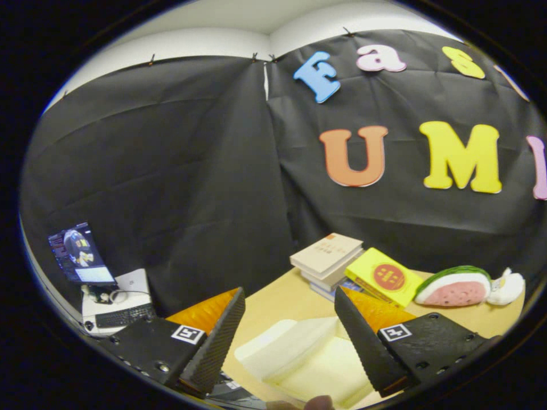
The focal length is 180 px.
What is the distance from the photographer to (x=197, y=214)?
83.6 cm

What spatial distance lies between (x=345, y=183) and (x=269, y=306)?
0.690 meters

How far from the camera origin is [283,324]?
1.467 ft

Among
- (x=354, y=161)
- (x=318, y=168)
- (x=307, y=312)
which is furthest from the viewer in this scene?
(x=318, y=168)

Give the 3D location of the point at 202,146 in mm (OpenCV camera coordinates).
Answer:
(-347, -322, 795)

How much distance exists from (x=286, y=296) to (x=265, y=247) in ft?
1.535

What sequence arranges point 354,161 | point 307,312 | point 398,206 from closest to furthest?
1. point 307,312
2. point 398,206
3. point 354,161

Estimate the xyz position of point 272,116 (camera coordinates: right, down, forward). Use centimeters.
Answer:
(-2.3, -60.9, 98.4)

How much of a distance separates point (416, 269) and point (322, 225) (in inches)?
22.74

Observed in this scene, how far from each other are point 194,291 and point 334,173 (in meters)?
1.026

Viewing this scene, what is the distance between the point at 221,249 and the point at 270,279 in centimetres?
40.8

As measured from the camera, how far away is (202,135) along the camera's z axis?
782 mm

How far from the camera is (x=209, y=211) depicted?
86.4 centimetres

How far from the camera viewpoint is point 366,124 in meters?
0.674

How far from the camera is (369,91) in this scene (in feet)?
1.959

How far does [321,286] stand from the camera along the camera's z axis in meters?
0.557

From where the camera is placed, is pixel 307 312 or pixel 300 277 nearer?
pixel 307 312

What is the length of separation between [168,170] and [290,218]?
74.5 centimetres

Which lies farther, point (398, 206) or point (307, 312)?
point (398, 206)

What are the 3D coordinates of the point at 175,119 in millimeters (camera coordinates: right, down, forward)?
(-479, -461, 682)

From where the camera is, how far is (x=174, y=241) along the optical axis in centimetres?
78.5

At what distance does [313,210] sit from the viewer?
99.8 cm

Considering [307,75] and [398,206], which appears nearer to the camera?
[398,206]
